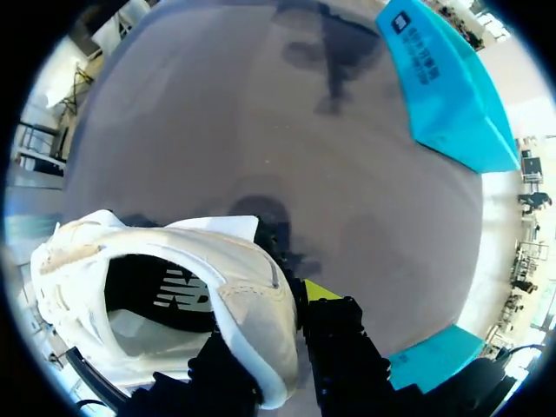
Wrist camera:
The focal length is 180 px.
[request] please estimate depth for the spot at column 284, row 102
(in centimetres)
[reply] The camera is 19.3 cm from the spot at column 284, row 102.
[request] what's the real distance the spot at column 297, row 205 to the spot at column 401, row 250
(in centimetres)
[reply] Roughly 16.8 cm.
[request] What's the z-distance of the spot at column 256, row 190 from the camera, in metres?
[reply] Around 0.194 m.
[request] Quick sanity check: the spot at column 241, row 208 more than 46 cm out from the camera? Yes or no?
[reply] No.
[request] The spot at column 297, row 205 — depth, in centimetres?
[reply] Around 20.1 cm.
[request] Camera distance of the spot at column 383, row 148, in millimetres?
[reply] The depth is 215 mm.
